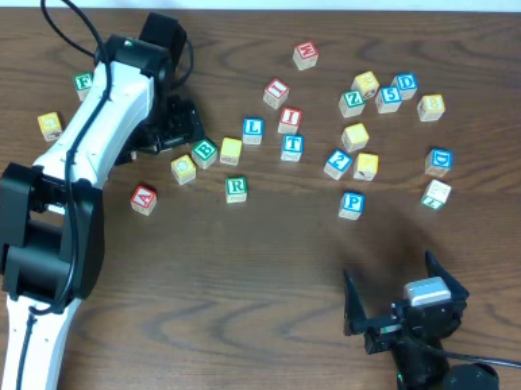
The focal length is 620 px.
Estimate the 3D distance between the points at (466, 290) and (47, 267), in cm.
46.8
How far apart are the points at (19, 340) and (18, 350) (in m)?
0.011
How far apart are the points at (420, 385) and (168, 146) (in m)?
0.448
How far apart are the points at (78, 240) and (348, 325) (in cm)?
34.3
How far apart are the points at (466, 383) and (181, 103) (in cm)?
50.9
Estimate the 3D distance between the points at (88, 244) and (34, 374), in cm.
16.3
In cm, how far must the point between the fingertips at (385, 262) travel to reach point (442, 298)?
7.8
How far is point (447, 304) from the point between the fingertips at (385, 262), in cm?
8.6
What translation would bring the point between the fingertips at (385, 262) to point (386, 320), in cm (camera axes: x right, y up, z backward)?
-1.9, -6.2, 6.5
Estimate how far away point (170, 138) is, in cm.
85.6
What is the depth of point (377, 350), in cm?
74.2
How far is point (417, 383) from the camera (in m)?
0.688
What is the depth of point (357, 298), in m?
0.727
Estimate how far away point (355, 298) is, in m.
0.728
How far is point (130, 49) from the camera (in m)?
0.687
